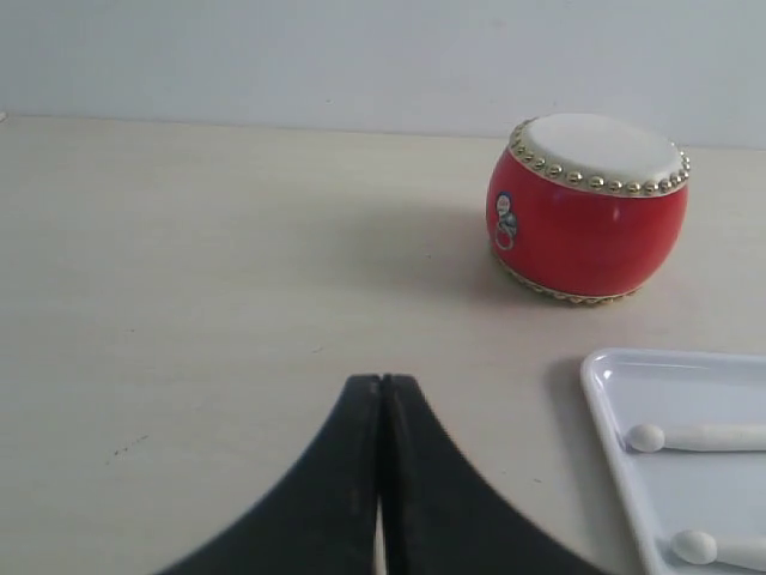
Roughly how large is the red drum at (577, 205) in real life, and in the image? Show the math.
True size ~ 13.4 cm
Opposite edges: (492, 175), (675, 240)
Apparent size = sqrt((675 - 492)**2 + (240 - 175)**2) = 194 px
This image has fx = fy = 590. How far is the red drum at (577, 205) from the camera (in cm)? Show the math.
Distance from the camera = focal length * true size / apparent size = 590 * 13.4 / 194 = 40.8 cm
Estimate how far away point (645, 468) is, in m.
0.322
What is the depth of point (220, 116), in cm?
67.5
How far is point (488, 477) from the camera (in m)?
0.314
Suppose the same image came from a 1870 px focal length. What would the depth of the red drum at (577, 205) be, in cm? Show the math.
Distance from the camera = focal length * true size / apparent size = 1870 * 13.4 / 194 = 129.2 cm
